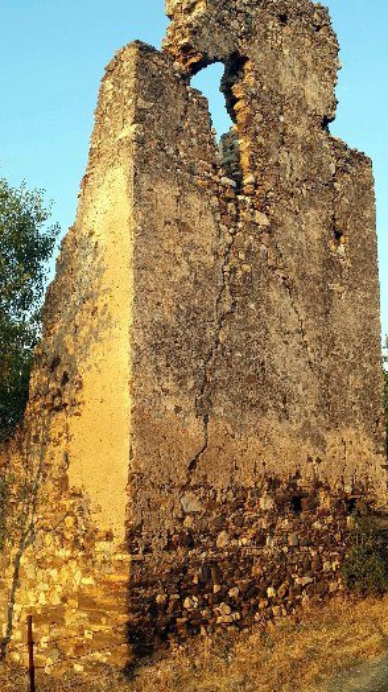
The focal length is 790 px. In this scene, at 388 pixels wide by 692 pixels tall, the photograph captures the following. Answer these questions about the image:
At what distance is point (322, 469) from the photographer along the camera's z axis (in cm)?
1066

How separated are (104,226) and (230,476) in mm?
3267

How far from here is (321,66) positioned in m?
12.1

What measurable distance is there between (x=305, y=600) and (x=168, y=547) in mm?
2549

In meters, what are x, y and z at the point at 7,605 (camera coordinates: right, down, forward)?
(-2.20, 3.05, 9.36)

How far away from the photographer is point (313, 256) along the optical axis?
11.1 metres

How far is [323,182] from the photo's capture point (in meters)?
11.6

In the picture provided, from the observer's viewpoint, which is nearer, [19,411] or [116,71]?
[116,71]

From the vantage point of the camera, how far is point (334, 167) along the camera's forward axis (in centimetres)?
1190

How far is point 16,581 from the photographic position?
9304mm

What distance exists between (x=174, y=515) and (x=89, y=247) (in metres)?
3.28

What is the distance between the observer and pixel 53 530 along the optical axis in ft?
29.3

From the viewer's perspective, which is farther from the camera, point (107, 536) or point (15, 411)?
point (15, 411)

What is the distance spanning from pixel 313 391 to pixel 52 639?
4560mm

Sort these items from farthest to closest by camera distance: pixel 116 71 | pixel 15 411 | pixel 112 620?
pixel 15 411
pixel 116 71
pixel 112 620

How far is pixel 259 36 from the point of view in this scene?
11058 mm

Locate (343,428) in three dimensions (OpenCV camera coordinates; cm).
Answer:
(210, 115, 1111)

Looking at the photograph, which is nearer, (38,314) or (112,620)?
(112,620)

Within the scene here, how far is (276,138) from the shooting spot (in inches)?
434

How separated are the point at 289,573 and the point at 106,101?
6284 millimetres

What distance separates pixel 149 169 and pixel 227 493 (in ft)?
12.7

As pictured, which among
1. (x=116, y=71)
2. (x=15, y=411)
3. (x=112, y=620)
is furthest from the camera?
(x=15, y=411)

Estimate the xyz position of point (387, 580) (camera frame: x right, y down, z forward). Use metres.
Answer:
(2.64, 3.20, 10.92)
